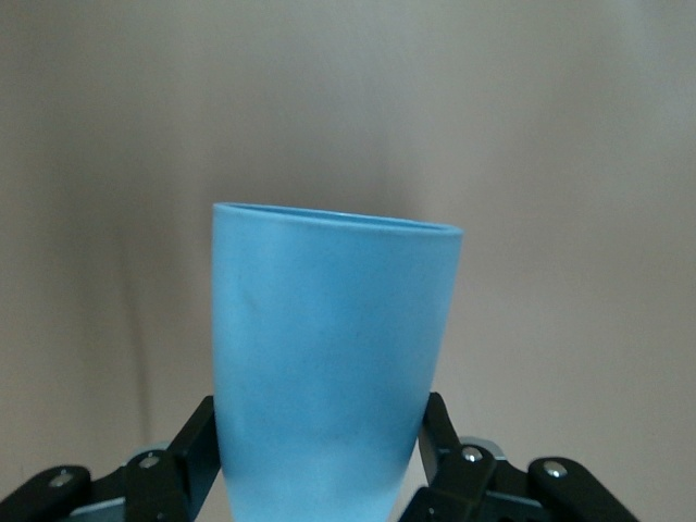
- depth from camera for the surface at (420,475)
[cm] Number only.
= 21.5
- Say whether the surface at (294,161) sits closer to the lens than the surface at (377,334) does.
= Nope.
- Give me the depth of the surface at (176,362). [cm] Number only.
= 26.5
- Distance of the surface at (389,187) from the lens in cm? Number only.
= 27.4
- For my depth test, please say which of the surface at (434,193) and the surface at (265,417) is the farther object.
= surface at (434,193)
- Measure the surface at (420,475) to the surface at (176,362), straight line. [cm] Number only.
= 16.1
